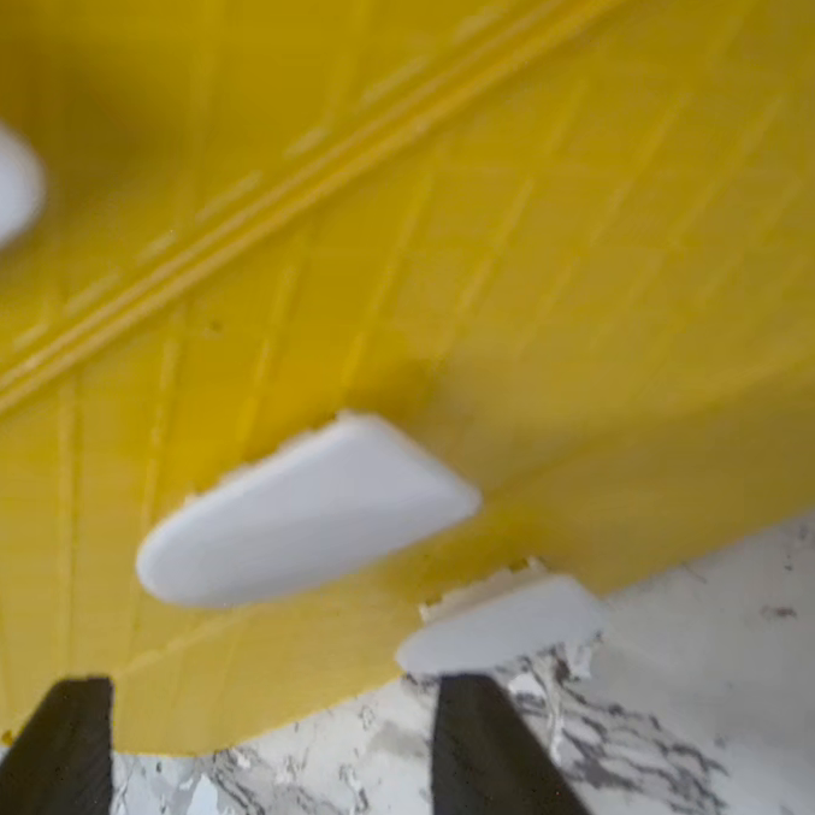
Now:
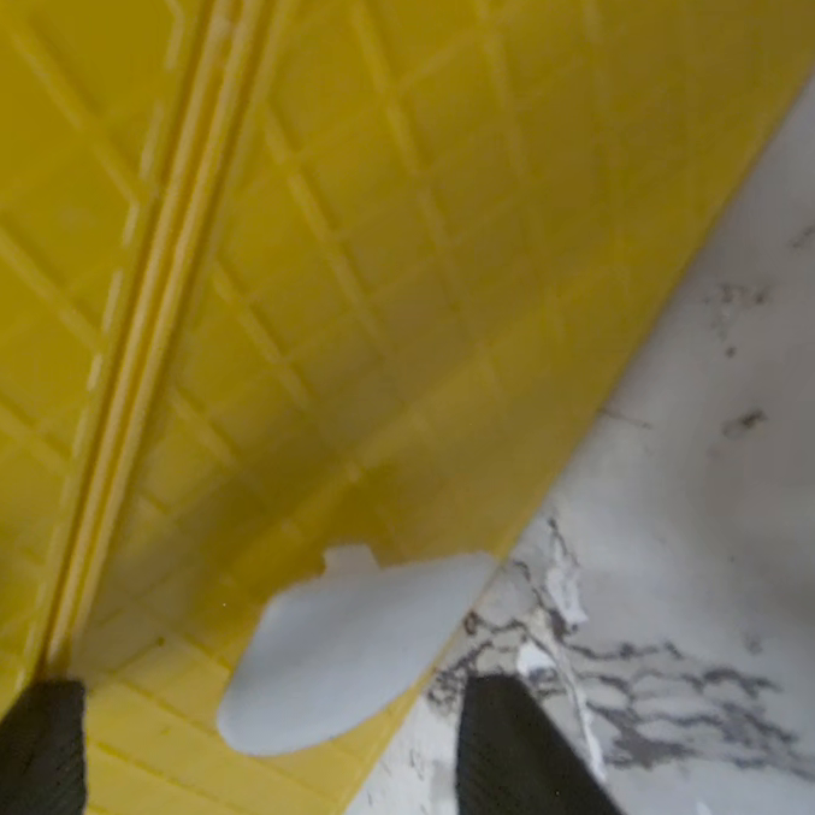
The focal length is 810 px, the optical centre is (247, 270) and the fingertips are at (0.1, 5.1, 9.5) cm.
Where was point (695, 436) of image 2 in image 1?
[738, 605]
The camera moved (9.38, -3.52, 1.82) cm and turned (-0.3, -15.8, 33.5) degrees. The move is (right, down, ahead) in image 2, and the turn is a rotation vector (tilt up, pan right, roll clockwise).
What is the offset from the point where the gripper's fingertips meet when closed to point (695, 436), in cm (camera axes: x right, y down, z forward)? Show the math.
Same point in image 1: (738, 605)
Lens distortion: small
Without the rotation = (738, 605) rotated by (0.3, 15.8, -33.5) degrees = (1254, 200)
Disparity in x = 1254 - 695 = 559 px
Pixels from centre = 1254 - 247 = 1007 px
Depth = (focal length × move right - pixels from centre × move ahead) / disparity = (810 × 9.38 - 1007 × 1.82) / 559 = (7597.8 - 1832.74) / 559 = 5765.06 / 559 = 10.3 cm
Right of the camera = (x - centre x) × depth / focal length = (695 - 247) × 10.3 / 810 = 5.7 cm
Down from the camera = (y - centre y) × depth / focal length = (436 - 270) × 10.3 / 810 = 2.1 cm
Offset = (right, down, depth) - fingertips = (5.7, 2.1, 10.3) - (0.1, 5.1, 9.5) = (5.6, -3.0, 0.8) cm
Between the fingers? no
